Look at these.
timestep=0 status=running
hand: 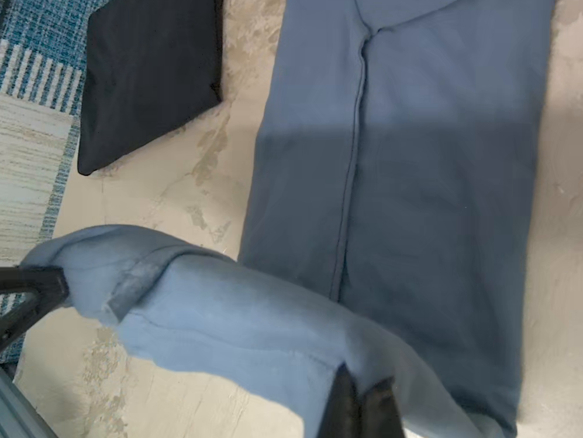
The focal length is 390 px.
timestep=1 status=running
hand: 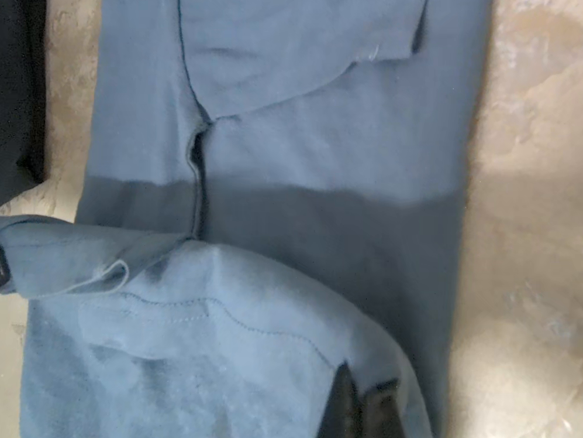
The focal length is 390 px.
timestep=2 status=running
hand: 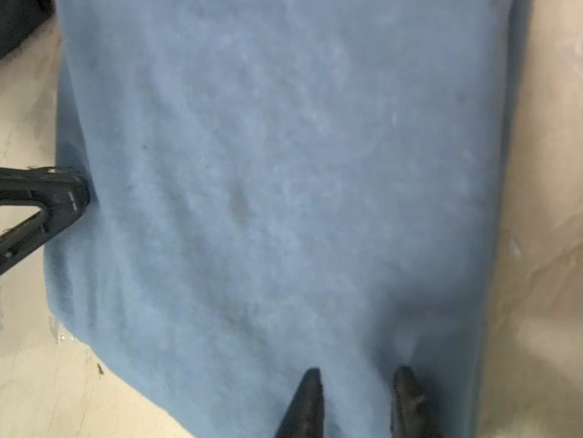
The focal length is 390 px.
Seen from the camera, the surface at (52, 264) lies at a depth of 9.5 inches.
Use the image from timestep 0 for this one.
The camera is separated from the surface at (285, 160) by 12.7 inches.
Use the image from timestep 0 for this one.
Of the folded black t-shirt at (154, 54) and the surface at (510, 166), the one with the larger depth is the folded black t-shirt at (154, 54).
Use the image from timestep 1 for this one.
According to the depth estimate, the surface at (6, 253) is 8.1 inches from the camera.
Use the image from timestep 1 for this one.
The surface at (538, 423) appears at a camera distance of 4.5 inches.
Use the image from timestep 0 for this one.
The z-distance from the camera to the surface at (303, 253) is 11.7 inches.
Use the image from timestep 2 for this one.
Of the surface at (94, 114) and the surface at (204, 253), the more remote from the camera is the surface at (94, 114).
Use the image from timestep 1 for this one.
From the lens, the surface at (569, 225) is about 4.2 inches away.
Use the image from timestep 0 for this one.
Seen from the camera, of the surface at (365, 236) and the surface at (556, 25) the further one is the surface at (365, 236).
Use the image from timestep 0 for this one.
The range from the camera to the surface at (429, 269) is 9.2 inches.
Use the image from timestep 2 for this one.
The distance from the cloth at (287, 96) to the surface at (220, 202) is 1.7 inches.
